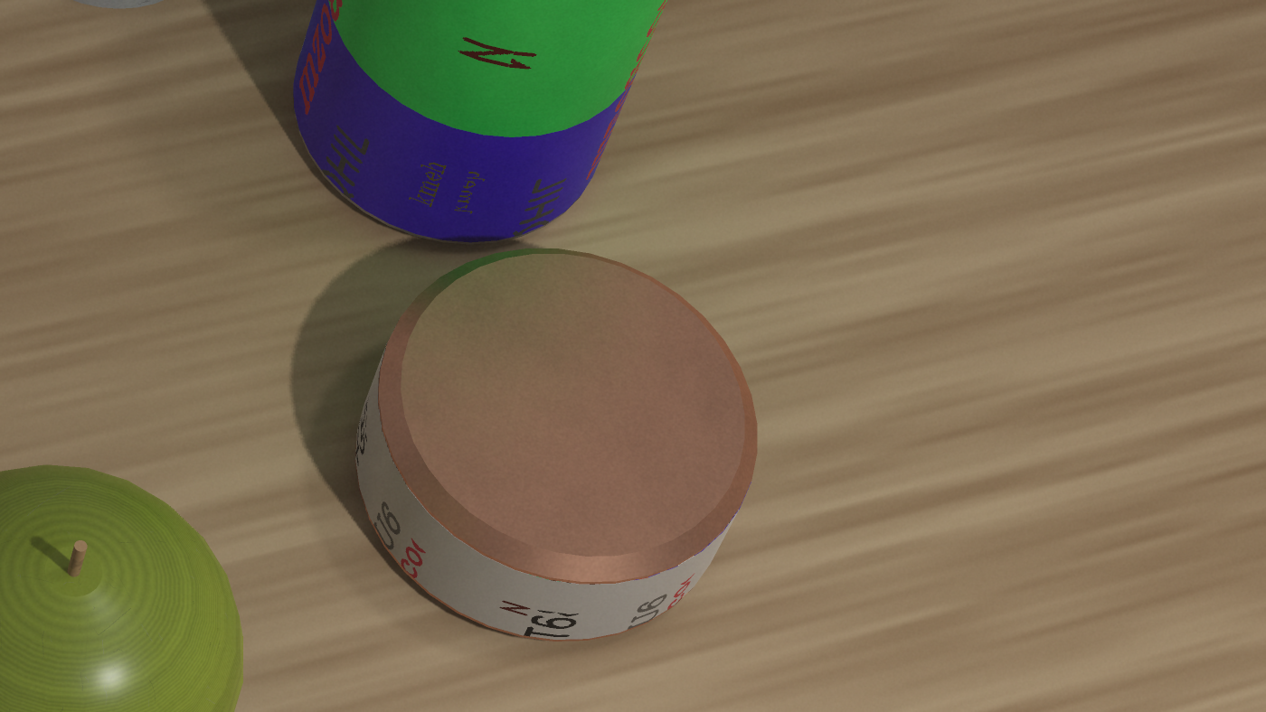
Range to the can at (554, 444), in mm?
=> 908 mm
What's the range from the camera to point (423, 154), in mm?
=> 940 mm
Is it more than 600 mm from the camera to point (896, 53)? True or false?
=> true
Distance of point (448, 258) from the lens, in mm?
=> 969 mm
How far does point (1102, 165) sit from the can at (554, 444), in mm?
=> 193 mm
